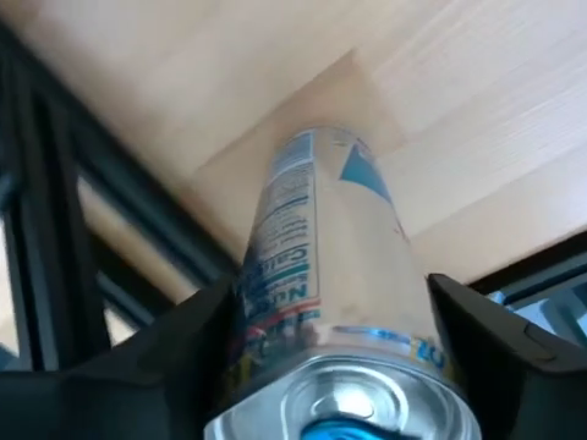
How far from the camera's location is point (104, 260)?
22.4 cm

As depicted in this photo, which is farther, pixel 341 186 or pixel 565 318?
pixel 565 318

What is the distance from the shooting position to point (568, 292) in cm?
22.4

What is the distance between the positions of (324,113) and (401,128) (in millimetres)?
36

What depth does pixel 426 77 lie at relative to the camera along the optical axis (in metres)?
0.17

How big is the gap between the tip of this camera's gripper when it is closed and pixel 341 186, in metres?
0.03

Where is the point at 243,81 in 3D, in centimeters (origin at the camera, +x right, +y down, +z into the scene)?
(-2.2, -6.2, 17.5)

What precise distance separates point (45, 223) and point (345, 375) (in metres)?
0.12

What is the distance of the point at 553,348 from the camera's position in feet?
0.22

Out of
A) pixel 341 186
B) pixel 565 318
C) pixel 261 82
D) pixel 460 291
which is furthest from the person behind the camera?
pixel 565 318

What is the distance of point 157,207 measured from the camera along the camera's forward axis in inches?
7.70

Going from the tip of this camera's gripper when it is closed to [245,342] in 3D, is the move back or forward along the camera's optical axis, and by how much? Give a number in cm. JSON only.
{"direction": "back", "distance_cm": 3.1}

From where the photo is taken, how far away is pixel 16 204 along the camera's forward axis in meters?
0.14

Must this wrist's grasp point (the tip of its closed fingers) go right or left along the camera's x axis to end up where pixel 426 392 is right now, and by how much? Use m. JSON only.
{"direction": "right", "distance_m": 0.018}

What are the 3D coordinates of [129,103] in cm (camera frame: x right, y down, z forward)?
(-7.7, -5.5, 18.3)

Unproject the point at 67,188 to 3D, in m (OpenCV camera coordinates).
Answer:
(-0.088, -0.012, 0.149)

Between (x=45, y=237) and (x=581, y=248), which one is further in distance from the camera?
(x=581, y=248)

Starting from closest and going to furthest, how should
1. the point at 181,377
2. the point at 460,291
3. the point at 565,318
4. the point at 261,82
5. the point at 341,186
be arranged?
1. the point at 181,377
2. the point at 460,291
3. the point at 341,186
4. the point at 261,82
5. the point at 565,318

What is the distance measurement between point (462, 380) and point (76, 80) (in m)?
0.19

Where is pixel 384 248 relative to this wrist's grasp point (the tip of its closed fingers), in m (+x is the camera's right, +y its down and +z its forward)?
(0.016, -0.013, -0.013)

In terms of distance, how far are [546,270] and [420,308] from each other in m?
0.17

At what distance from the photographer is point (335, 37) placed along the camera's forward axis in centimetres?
16.5

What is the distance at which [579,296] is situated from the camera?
22.6 centimetres

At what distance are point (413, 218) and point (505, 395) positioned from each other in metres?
0.15

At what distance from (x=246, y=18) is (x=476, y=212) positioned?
5.64 inches

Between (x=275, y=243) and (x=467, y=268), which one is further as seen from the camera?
(x=467, y=268)

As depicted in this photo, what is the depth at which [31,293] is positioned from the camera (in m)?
0.13
